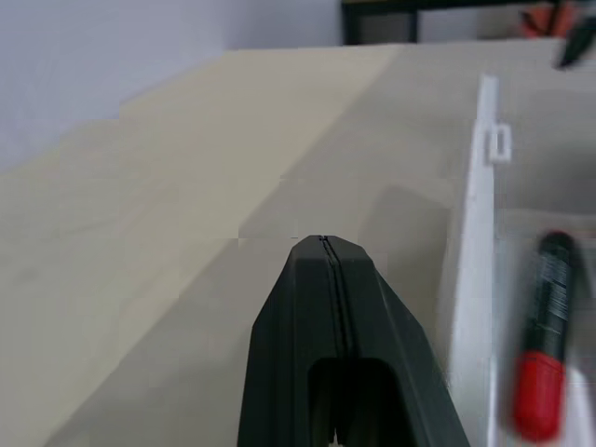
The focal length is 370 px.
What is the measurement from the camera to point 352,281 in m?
0.07

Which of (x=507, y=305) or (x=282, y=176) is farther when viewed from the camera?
(x=282, y=176)

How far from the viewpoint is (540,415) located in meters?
0.14

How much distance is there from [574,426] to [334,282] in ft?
0.46

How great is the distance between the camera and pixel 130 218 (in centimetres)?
31.3

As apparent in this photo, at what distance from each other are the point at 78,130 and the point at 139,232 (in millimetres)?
295

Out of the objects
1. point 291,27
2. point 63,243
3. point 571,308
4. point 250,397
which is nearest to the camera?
point 250,397

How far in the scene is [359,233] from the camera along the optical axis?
25.2cm

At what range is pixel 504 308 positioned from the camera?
184 millimetres

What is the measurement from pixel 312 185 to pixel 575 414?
0.22 meters

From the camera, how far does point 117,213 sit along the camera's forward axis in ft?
1.06

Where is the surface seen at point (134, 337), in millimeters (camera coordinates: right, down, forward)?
(-92, 64, 208)

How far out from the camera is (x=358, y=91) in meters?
0.48

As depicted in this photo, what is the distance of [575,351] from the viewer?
16.3 centimetres

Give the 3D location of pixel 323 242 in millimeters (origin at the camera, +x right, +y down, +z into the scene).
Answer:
(6, 4, 85)

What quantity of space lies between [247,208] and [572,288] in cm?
21.8

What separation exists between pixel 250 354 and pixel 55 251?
0.944ft

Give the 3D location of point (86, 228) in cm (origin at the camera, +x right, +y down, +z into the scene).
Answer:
(-17.6, 0.3, 30.9)

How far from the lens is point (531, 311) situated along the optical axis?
0.563 ft

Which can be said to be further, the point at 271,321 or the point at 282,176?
the point at 282,176

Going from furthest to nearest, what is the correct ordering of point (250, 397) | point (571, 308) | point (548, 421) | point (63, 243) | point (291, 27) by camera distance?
point (291, 27) → point (63, 243) → point (571, 308) → point (548, 421) → point (250, 397)

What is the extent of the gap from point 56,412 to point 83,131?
43.7 cm

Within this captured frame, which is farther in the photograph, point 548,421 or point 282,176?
point 282,176
